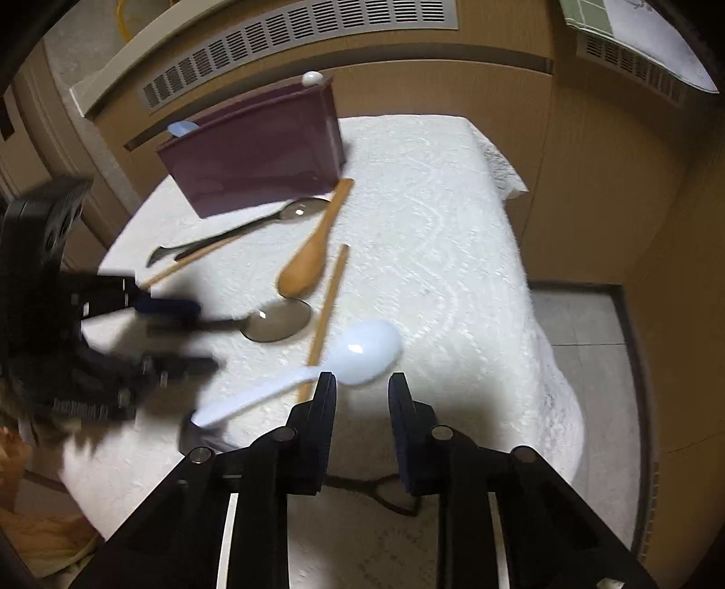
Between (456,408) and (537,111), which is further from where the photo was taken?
(537,111)

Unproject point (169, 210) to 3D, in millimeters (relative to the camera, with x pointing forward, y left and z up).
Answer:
(318, 278, 140)

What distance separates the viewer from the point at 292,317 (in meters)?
0.175

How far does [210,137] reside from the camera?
18.9 centimetres

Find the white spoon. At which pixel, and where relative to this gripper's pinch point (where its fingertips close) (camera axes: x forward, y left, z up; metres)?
[357, 351], offset (0.021, 0.003, 0.013)

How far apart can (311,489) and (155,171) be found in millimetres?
735

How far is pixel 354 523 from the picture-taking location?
10.3 cm

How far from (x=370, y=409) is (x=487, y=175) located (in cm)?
23.9

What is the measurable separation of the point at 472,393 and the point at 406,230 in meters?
0.127

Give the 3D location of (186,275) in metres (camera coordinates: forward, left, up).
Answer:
(0.224, 0.164, 0.030)

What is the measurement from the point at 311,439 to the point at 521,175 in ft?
1.723

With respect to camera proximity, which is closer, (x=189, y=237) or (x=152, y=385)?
(x=152, y=385)

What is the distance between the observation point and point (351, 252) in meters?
0.198

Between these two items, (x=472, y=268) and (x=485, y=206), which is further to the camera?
(x=485, y=206)

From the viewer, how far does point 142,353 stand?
7.14 inches

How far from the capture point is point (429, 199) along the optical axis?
0.220 metres

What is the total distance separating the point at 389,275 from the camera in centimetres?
18.1

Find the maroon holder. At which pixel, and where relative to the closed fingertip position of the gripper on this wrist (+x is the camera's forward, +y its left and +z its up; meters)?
(254,158), offset (0.085, 0.098, 0.171)

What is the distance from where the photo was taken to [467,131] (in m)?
0.297
